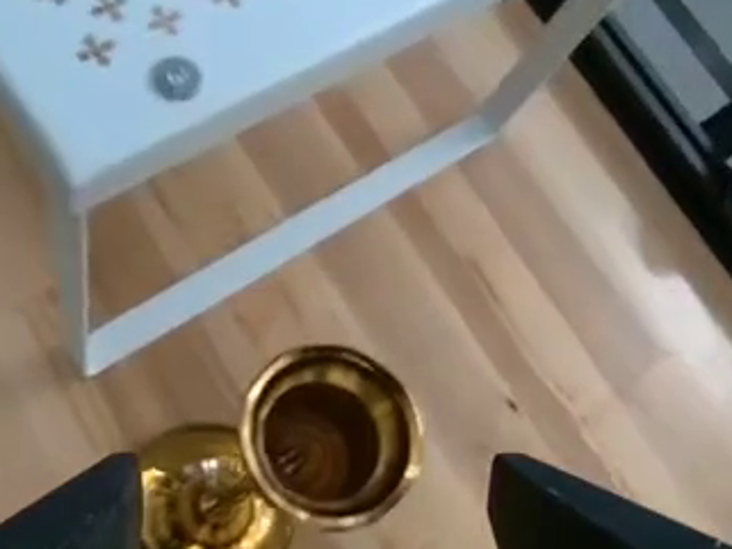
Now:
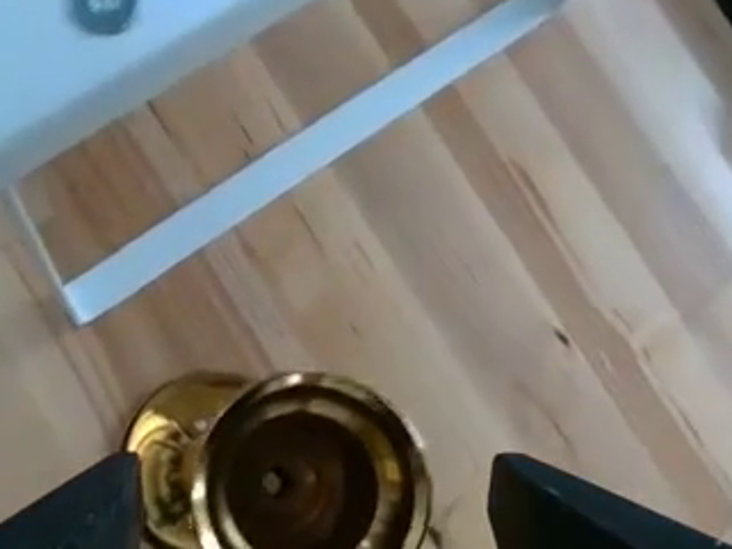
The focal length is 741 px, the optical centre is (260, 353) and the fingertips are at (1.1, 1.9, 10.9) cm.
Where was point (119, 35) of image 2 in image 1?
[188, 100]
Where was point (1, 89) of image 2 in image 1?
[97, 133]
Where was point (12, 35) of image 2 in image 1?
[107, 96]
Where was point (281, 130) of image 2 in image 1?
[269, 219]
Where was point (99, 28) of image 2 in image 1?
[172, 95]
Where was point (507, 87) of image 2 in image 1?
[459, 194]
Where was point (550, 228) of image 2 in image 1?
[500, 314]
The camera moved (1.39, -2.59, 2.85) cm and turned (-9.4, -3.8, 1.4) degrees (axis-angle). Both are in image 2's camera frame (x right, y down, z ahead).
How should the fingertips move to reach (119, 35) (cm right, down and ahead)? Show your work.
Match in image 1: (188, 100)
Lens distortion: small
Without the rotation = (188, 100) rotated by (9.4, 3.8, -1.4) degrees = (226, -42)
Disparity in x = 226 - 119 = 107 px
Pixels from centre = 226 - 260 = -34 px
Depth = (focal length * move right - pixels from centre * move ahead) / disparity = (741 * 1.39 - (-34) * 2.85) / 107 = (1029.99 - (-96.9)) / 107 = 1126.89 / 107 = 10.5 cm
Right of the camera = (x - centre x) * depth / focal length = (119 - 260) * 10.5 / 741 = -2.0 cm
Down from the camera = (y - centre y) * depth / focal length = (35 - 353) * 10.5 / 741 = -4.5 cm
Offset = (right, down, depth) - fingertips = (-2.0, -4.5, 10.5) - (1.1, 1.9, 10.9) = (-3.1, -6.4, -0.4) cm
Between the fingers? no
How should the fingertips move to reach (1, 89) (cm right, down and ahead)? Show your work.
Match in image 1: (97, 133)
Lens distortion: small
Without the rotation = (97, 133) rotated by (9.4, 3.8, -1.4) degrees = (132, 0)
Disparity in x = 132 - 1 = 131 px
Pixels from centre = 132 - 260 = -128 px
Depth = (focal length * move right - pixels from centre * move ahead) / disparity = (741 * 1.39 - (-128) * 2.85) / 131 = (1029.99 - (-364.8)) / 131 = 1394.79 / 131 = 10.6 cm
Right of the camera = (x - centre x) * depth / focal length = (1 - 260) * 10.6 / 741 = -3.7 cm
Down from the camera = (y - centre y) * depth / focal length = (89 - 353) * 10.6 / 741 = -3.8 cm
Offset = (right, down, depth) - fingertips = (-3.7, -3.8, 10.6) - (1.1, 1.9, 10.9) = (-4.8, -5.7, -0.3) cm
Between the fingers? no
